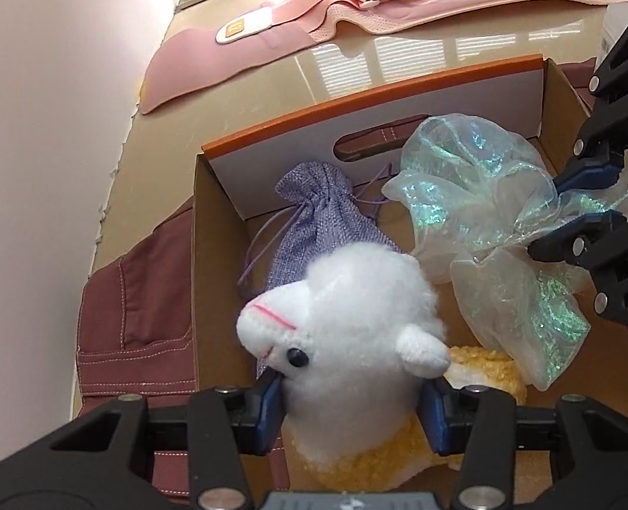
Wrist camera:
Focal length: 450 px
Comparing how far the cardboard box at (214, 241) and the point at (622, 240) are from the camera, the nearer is the point at (622, 240).
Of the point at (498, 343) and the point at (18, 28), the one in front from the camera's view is the point at (498, 343).
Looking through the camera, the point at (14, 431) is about 23.5 centimetres away.
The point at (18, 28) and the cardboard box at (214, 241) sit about 27.2 centimetres from each other.
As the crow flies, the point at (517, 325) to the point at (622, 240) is 6.2 centimetres.
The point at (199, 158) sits 26.3 centimetres from the camera.
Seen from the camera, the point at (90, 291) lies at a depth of 31.3 centimetres.
